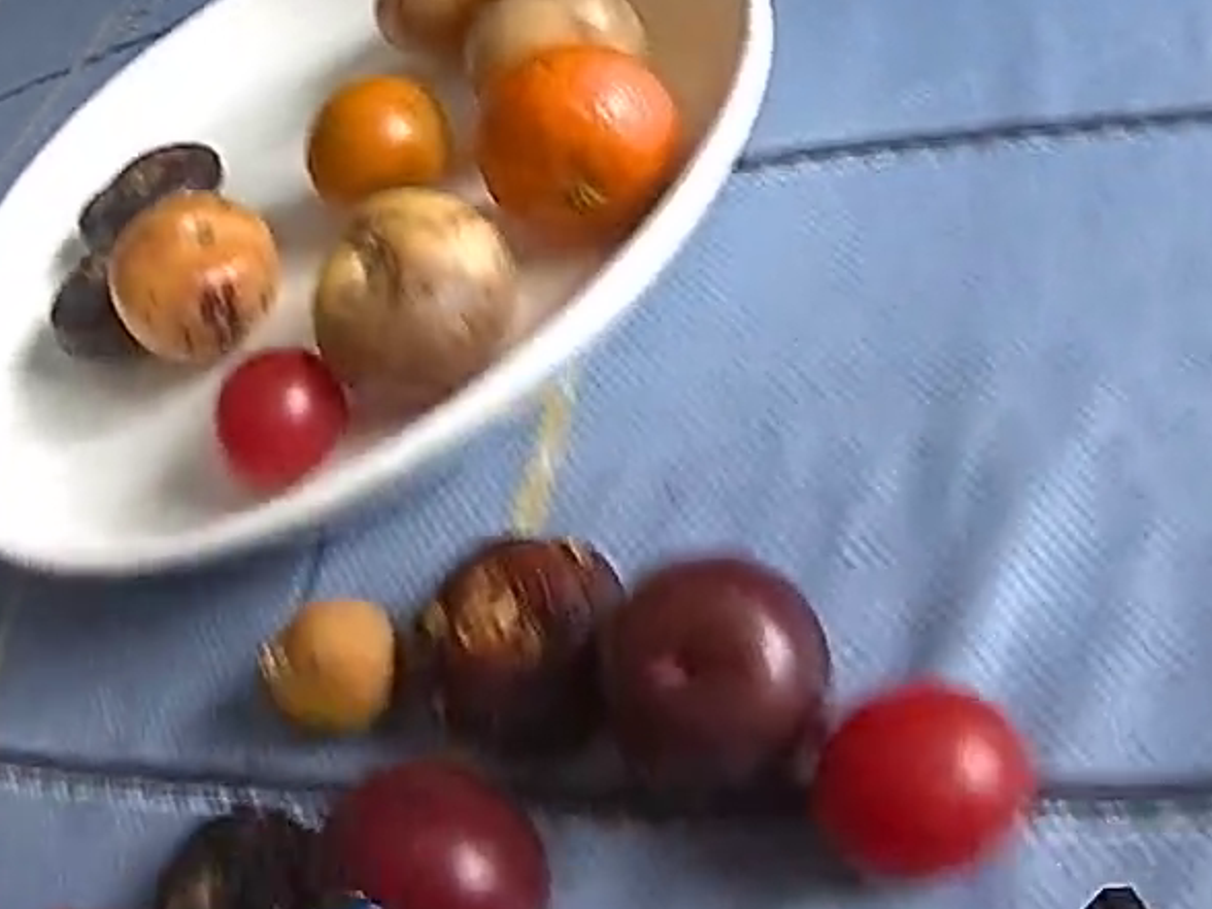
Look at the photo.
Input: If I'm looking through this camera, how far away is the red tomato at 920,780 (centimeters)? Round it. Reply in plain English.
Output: The range from the camera to the red tomato at 920,780 is 18 cm.
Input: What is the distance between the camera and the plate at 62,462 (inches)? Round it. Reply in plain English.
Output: From the lens, the plate at 62,462 is about 12 in away.
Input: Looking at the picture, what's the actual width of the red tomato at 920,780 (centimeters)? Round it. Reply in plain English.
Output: The real width of the red tomato at 920,780 is roughly 3 cm.
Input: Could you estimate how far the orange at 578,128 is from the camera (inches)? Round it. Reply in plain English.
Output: From the viewpoint of this photo, the orange at 578,128 is 10 in away.
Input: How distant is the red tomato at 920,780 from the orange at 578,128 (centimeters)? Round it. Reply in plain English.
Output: The direct distance between the orange at 578,128 and the red tomato at 920,780 works out to 16 cm.
